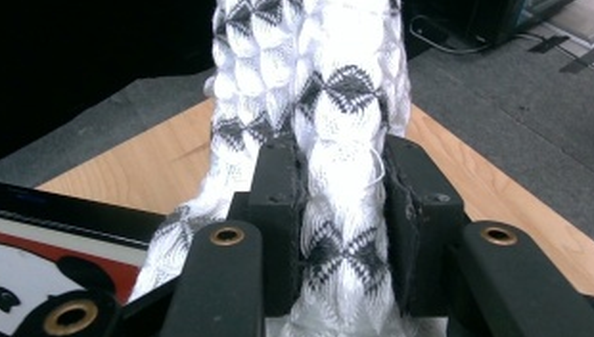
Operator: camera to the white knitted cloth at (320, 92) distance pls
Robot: 4 inches.
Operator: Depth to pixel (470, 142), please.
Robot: 50 inches.
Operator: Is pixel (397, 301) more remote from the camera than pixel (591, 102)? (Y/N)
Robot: N.
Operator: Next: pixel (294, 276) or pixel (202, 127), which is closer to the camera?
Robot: Pixel (294, 276).
